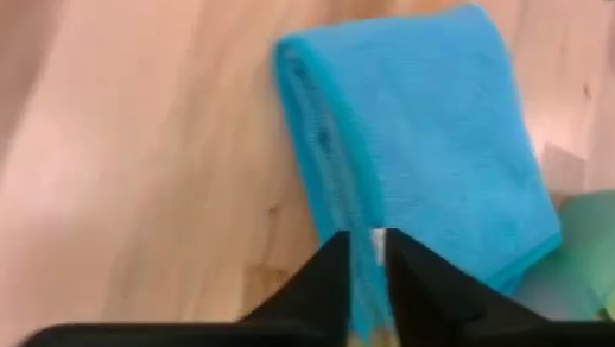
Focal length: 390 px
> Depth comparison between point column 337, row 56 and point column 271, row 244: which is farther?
Point column 271, row 244.
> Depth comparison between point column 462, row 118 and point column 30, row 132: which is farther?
Point column 462, row 118.
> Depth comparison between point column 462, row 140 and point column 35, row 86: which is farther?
Point column 462, row 140.
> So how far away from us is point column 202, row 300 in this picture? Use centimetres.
15.9 centimeters.
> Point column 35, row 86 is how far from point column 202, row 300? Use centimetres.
10.0 centimeters.
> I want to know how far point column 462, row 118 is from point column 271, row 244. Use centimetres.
10.1 centimeters.
